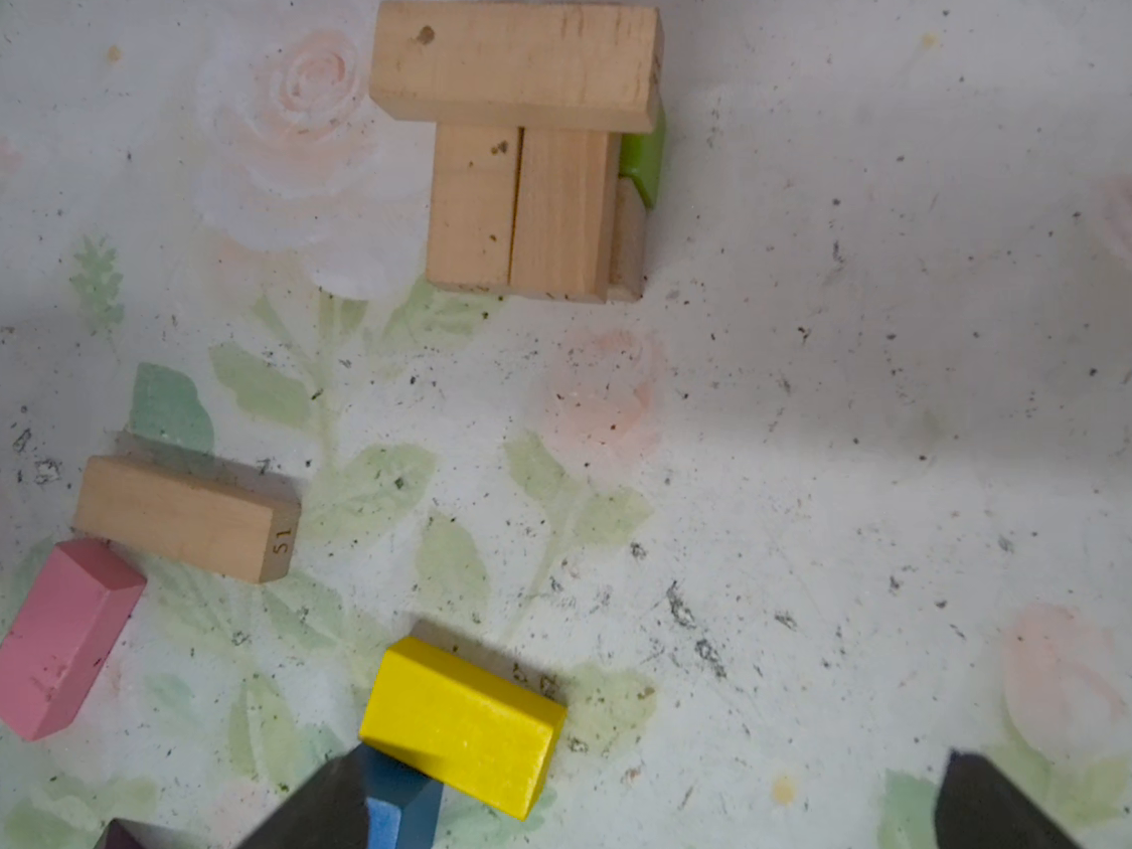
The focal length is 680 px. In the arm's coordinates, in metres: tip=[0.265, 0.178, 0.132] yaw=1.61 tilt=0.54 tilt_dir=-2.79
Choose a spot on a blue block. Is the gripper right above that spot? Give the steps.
Blue block: pixel (400, 794)
Going straight down, the gripper lands at: (718, 589)
Gap right in the picture ≈ -0.094 m
Gap up in the picture ≈ -0.055 m
Picture right, in the arm's axes = (cos(yaw), sin(yaw)) = (cos(1.61), sin(1.61)) = (-0.039, 0.999)
Picture up, in the arm's axes = (-sin(yaw), cos(yaw)) = (-0.999, -0.039)
Move = gap right × picture right + gap up × picture up = -0.094 × (-0.039, 0.999) + (-0.055) × (-0.999, -0.039) = (0.059, -0.092) m
Target = tip + move = (0.265, 0.178) + (0.059, -0.092) = (0.324, 0.086) m
Distance to move = √(0.059² + (-0.092)²) = 0.109 m
Lined up (within 0.02 m)? 0.109 ≥ 0.02, so no
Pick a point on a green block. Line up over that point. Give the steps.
Green block: pixel (642, 149)
Going straight down, the gripper lands at: (718, 589)
Gap right in the picture ≈ -0.018 m
Gap up in the picture ≈ 0.124 m
Picture right, in the arm's axes = (cos(yaw), sin(yaw)) = (cos(1.61), sin(1.61)) = (-0.039, 0.999)
Picture up, in the arm's axes = (-sin(yaw), cos(yaw)) = (-0.999, -0.039)
Move = gap right × picture right + gap up × picture up = -0.018 × (-0.039, 0.999) + 0.124 × (-0.999, -0.039) = (-0.123, -0.023) m
Target = tip + move = (0.265, 0.178) + (-0.123, -0.023) = (0.142, 0.155) m
Distance to move = √((-0.123)² + (-0.023)²) = 0.125 m
Already lined up (within 0.02 m)? 0.125 ≥ 0.02, so no
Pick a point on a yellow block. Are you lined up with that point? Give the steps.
Yellow block: pixel (447, 718)
Going straight down, the gripper lands at: (718, 589)
Gap right in the picture ≈ -0.084 m
Gap up in the picture ≈ -0.037 m
Picture right, in the arm's axes = (cos(yaw), sin(yaw)) = (cos(1.61), sin(1.61)) = (-0.039, 0.999)
Picture up, in the arm's axes = (-sin(yaw), cos(yaw)) = (-0.999, -0.039)
Move = gap right × picture right + gap up × picture up = -0.084 × (-0.039, 0.999) + (-0.037) × (-0.999, -0.039) = (0.040, -0.082) m
Target = tip + move = (0.265, 0.178) + (0.040, -0.082) = (0.305, 0.096) m
Distance to move = √(0.040² + (-0.082)²) = 0.091 m
Lined up (within 0.02 m)? 0.091 ≥ 0.02, so no
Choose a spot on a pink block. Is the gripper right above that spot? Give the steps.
Pink block: pixel (85, 592)
Going straight down, the gripper lands at: (718, 589)
Gap right in the picture ≈ -0.217 m
Gap up in the picture ≈ -0.003 m
Picture right, in the arm's axes = (cos(yaw), sin(yaw)) = (cos(1.61), sin(1.61)) = (-0.039, 0.999)
Picture up, in the arm's axes = (-sin(yaw), cos(yaw)) = (-0.999, -0.039)
Move = gap right × picture right + gap up × picture up = -0.217 × (-0.039, 0.999) + (-0.003) × (-0.999, -0.039) = (0.011, -0.217) m
Target = tip + move = (0.265, 0.178) + (0.011, -0.217) = (0.276, -0.039) m
Distance to move = √(0.011² + (-0.217)²) = 0.217 m
Lined up (within 0.02 m)? 0.217 ≥ 0.02, so no
